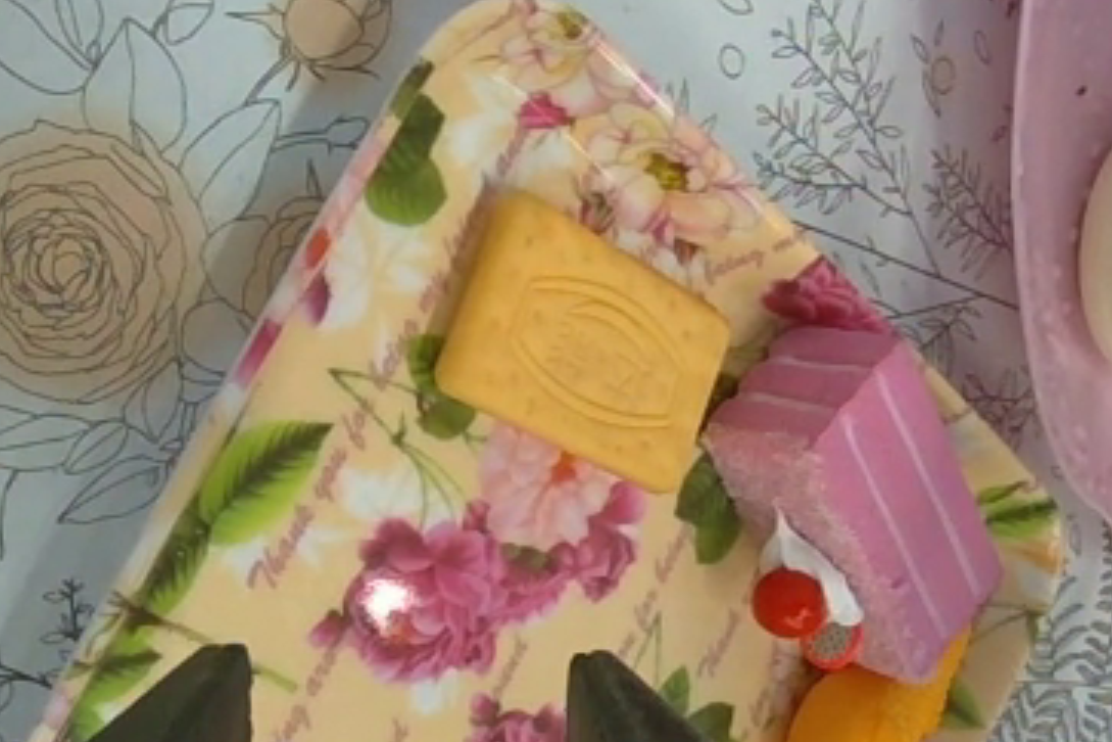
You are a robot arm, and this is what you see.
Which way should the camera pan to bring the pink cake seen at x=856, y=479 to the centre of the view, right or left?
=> right
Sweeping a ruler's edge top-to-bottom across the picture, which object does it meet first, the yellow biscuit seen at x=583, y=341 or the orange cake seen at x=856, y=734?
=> the yellow biscuit
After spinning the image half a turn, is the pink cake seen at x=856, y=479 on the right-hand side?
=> no
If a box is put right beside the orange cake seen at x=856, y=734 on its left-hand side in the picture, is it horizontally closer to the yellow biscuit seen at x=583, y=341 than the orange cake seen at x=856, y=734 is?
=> yes
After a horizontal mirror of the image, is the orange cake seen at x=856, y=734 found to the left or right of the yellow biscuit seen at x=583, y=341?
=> left
